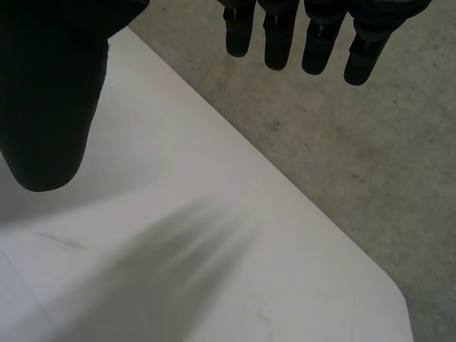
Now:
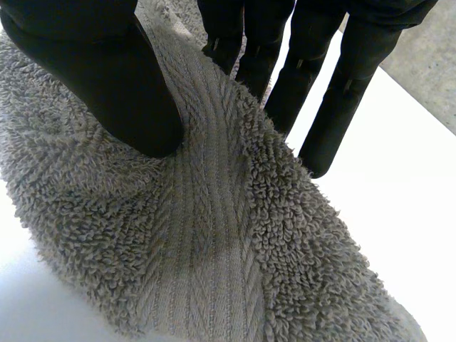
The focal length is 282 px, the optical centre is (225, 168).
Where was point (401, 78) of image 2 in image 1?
[223, 111]
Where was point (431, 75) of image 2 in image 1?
[242, 109]
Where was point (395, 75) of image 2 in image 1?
[219, 109]
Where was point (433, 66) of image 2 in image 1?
[242, 101]
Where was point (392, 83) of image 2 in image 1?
[215, 115]
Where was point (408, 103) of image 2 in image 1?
[223, 132]
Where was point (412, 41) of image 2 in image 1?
[226, 81]
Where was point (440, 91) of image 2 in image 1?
[250, 121]
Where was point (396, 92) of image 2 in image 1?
[213, 122]
